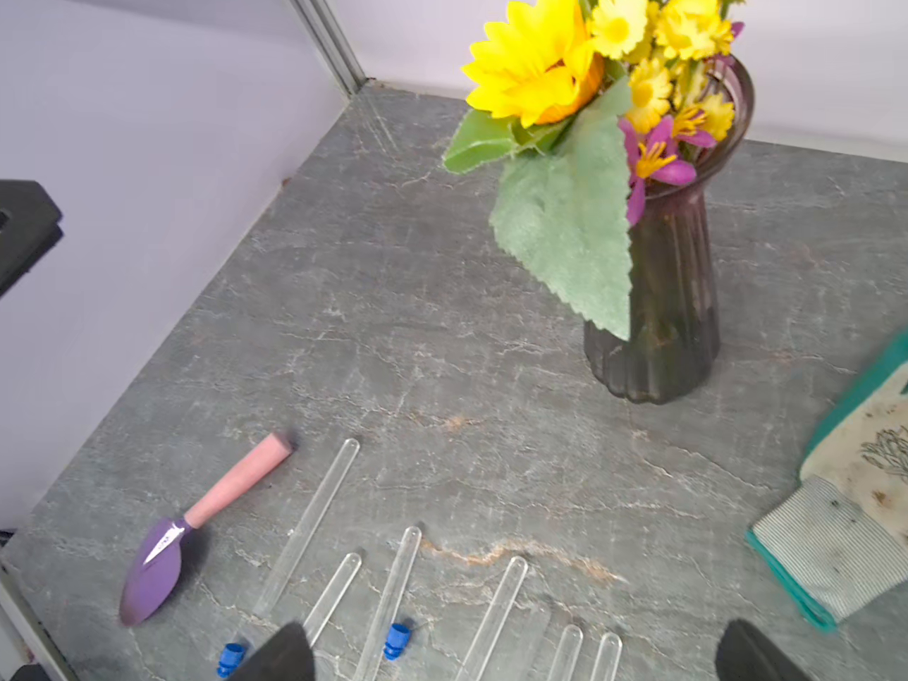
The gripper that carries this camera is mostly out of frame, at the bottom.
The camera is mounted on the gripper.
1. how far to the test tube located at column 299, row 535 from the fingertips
38.2 cm
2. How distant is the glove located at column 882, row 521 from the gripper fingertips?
30.8 cm
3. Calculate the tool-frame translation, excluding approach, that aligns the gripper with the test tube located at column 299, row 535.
left 19.1 cm and down 21.1 cm
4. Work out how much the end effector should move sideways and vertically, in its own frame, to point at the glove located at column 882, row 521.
right 23.0 cm and down 11.6 cm
